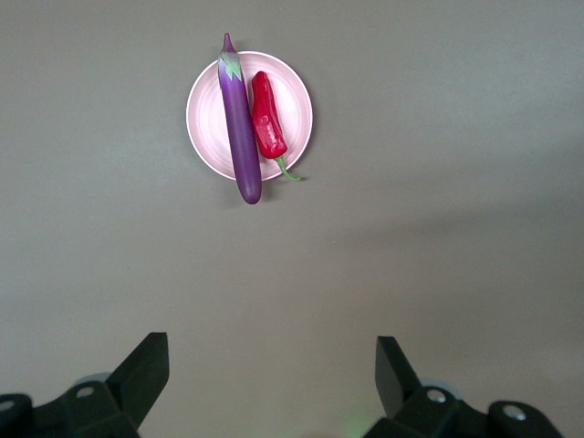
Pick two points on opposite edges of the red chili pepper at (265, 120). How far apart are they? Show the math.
Real size ≈ 15.1 cm
Edges: (252, 78), (283, 173)
Size in the image = √((283 − 252)² + (173 − 78)²) = 100 px
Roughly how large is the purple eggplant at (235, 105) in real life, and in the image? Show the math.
Real size ≈ 24.4 cm
Edges: (224, 40), (253, 203)
Size in the image = √((253 − 224)² + (203 − 40)²) = 166 px
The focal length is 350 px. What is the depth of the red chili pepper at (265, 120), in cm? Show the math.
Depth = focal length × real size / size in the image = 350 × 15.1 / 100 = 52.9 cm
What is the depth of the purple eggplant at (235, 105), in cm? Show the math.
Depth = focal length × real size / size in the image = 350 × 24.4 / 166 = 51.4 cm
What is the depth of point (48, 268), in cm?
62.7
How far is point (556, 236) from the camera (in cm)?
60.4
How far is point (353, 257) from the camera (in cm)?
61.6
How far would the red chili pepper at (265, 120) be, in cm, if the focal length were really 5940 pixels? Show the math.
Depth = focal length × real size / size in the image = 5940 × 15.1 / 100 = 896.9 cm
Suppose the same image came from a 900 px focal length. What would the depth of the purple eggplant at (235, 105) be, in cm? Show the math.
Depth = focal length × real size / size in the image = 900 × 24.4 / 166 = 132.3 cm
